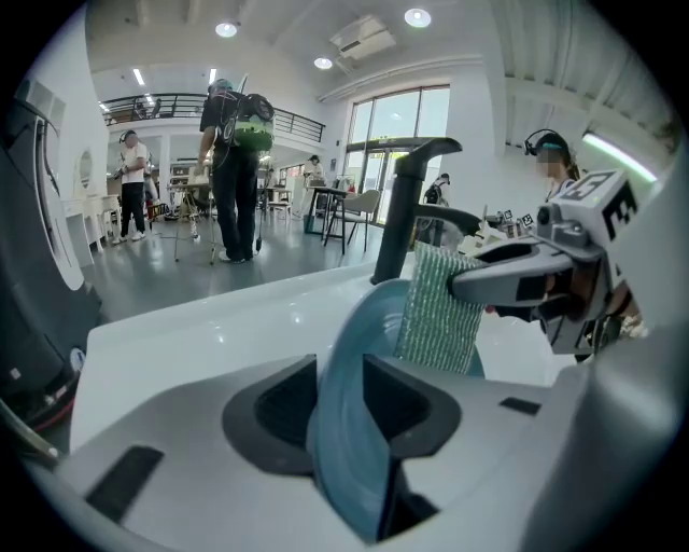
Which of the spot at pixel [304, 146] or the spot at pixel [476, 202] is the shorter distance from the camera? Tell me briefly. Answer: Going with the spot at pixel [476, 202].
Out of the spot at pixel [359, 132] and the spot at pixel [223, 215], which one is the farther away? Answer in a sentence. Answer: The farther one is the spot at pixel [359, 132].
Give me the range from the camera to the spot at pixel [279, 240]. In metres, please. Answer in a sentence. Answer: The spot at pixel [279, 240] sits about 2.02 meters away.
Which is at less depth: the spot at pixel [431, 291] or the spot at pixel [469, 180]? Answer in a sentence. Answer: The spot at pixel [431, 291] is in front.
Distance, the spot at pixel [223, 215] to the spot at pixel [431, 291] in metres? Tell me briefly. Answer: Best guess: 1.44 meters.
